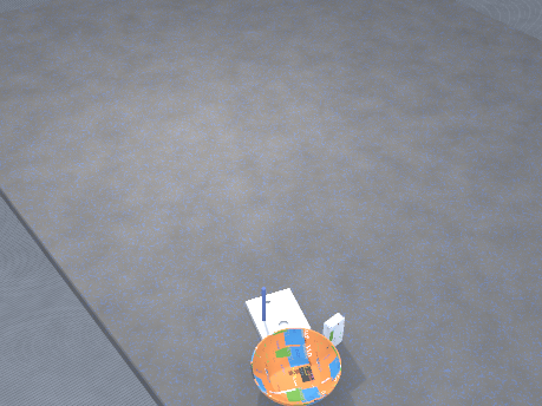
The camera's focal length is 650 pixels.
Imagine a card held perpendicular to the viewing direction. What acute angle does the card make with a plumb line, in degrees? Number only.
42
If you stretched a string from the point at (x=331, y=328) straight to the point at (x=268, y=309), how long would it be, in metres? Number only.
0.110
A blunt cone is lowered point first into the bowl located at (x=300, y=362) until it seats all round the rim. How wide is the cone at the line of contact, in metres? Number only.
0.108
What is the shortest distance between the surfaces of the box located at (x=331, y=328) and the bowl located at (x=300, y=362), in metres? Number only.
0.005
